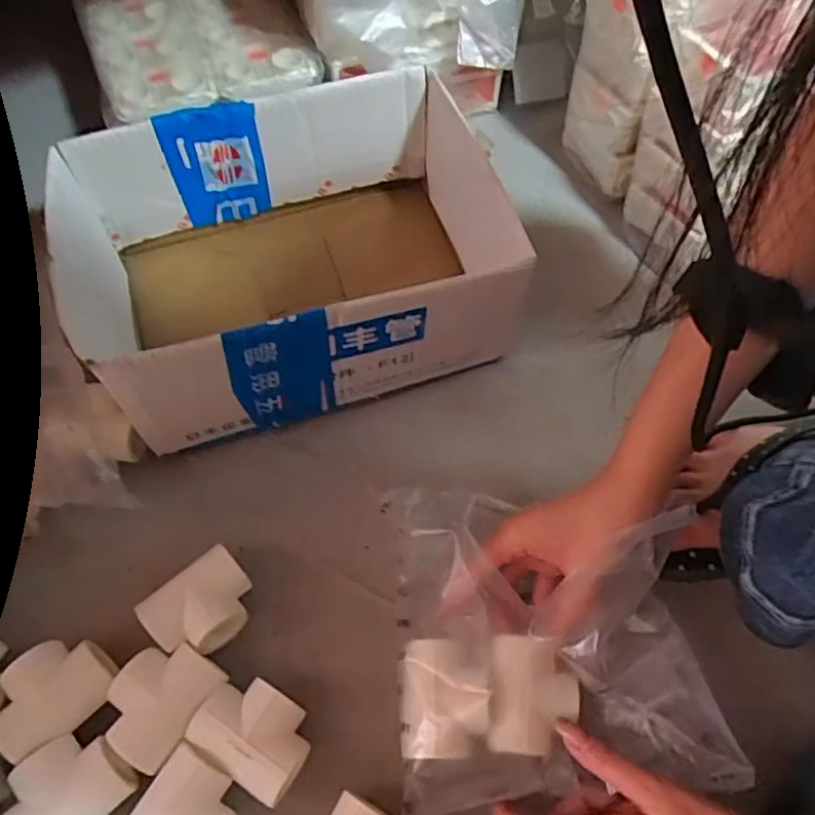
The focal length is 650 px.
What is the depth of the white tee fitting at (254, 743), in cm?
37.3
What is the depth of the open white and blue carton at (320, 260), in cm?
47.8
